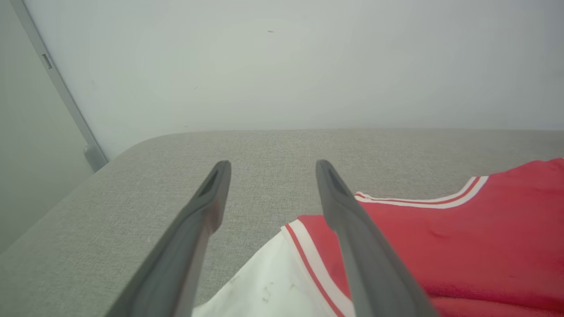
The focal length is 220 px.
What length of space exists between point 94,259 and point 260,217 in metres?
0.166

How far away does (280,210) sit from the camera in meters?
0.230

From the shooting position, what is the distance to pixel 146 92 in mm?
576

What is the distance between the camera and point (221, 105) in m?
0.572

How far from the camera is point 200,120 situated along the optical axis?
60.4cm

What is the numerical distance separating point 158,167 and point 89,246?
5.39 inches

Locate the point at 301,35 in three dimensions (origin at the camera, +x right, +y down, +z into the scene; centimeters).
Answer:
(4.4, -25.4, 46.5)

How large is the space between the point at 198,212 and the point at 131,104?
0.677 meters

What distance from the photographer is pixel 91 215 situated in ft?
0.825

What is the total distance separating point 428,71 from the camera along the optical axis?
1.552 feet

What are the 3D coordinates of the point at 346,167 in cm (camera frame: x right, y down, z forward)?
(8.7, 2.1, 28.4)

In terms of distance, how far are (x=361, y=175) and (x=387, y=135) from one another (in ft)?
0.455

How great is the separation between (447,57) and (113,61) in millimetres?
800

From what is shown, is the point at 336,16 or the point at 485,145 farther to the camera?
the point at 336,16

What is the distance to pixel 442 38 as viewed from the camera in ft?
1.432

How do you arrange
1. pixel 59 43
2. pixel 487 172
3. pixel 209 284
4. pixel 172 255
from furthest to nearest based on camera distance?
pixel 59 43 → pixel 487 172 → pixel 209 284 → pixel 172 255

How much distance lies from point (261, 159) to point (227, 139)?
0.107 meters

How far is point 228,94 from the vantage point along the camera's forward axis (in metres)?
0.554

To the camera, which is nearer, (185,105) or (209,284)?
(209,284)

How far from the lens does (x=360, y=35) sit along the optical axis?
1.485 feet

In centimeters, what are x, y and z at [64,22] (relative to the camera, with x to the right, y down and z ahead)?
(-53.8, -32.2, 49.5)

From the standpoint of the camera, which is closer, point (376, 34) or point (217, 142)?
point (217, 142)

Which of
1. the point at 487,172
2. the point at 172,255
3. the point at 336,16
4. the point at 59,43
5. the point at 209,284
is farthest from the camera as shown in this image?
the point at 59,43
